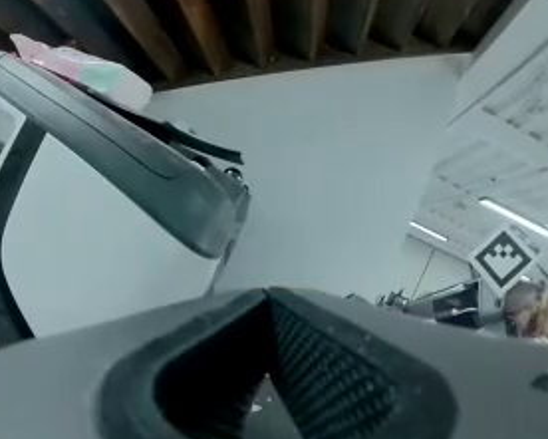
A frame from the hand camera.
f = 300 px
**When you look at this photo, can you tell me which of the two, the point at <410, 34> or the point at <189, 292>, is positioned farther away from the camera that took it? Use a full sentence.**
Comparing the point at <189, 292> and the point at <410, 34>, the more distant object is the point at <410, 34>.

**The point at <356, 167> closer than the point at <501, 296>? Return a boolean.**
false

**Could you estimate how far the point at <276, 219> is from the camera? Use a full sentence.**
In camera coordinates, the point at <276, 219> has a depth of 5.2 ft.

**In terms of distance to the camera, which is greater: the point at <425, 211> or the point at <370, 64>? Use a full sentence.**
Of the two, the point at <425, 211> and the point at <370, 64>, the farther is the point at <425, 211>.

